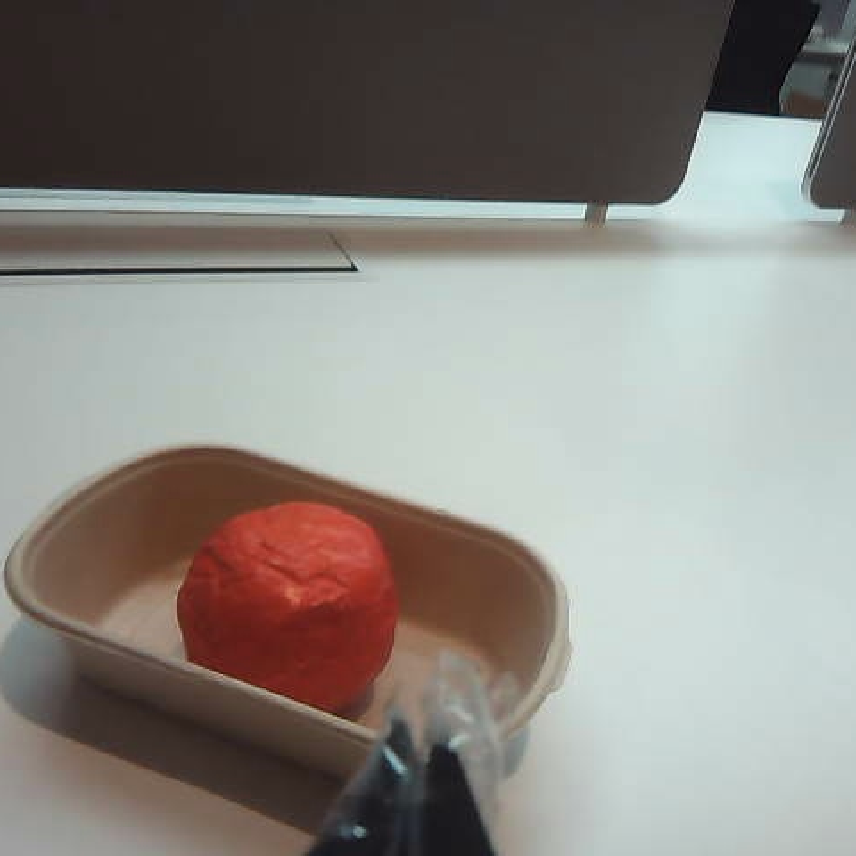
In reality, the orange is 7.2 cm wide.
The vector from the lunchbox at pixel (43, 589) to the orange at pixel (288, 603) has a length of 9.2 cm.
